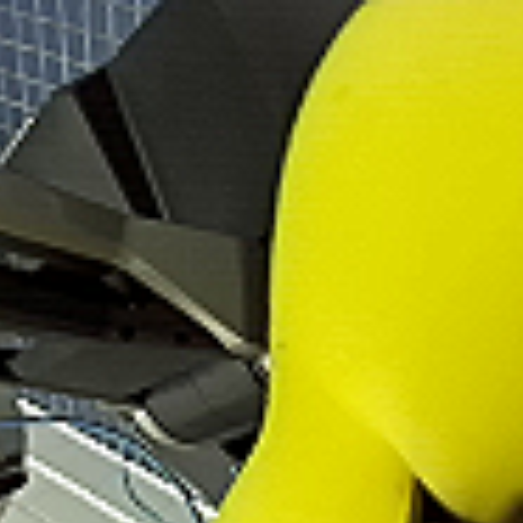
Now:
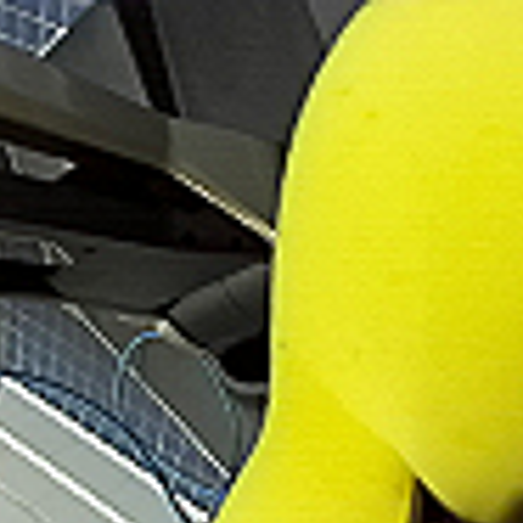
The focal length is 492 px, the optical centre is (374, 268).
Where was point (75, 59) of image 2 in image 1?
[45, 149]
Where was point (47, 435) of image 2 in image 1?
[89, 468]
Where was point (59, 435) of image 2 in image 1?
[101, 468]
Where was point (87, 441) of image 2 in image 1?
[128, 470]
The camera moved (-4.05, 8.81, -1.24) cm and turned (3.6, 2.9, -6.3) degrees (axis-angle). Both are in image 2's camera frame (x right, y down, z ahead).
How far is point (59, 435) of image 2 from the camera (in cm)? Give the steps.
Same point in image 1: (101, 468)
Lens distortion: small
With the camera's turn undone = (101, 468) rotated by (-3.6, -2.9, 6.3) degrees = (36, 477)
Disparity in y = 477 - 435 = 42 px
Pixels from centre = 477 - 268 = 209 px
Depth = (focal length × move down - pixels from centre × move ahead) / disparity = (492 × 8.81 - 209 × (-1.24)) / 42 = (4334.52 - (-259.16)) / 42 = 4593.68 / 42 = 109.4 cm
